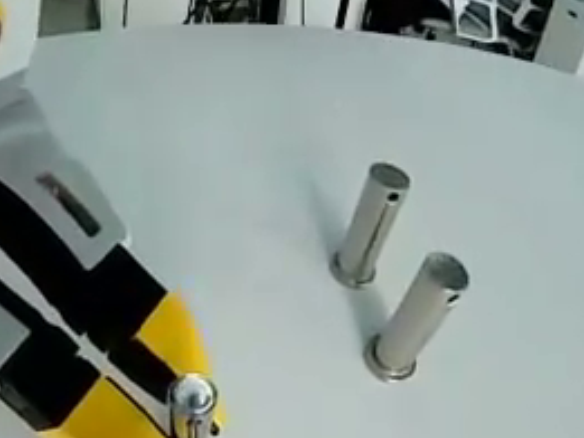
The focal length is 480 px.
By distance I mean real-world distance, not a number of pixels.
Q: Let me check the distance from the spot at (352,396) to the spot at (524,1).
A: 3.661 meters
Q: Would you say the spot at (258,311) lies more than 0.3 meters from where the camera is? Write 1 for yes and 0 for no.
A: 0
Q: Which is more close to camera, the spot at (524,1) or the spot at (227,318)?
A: the spot at (227,318)
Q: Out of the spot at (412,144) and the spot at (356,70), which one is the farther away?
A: the spot at (356,70)
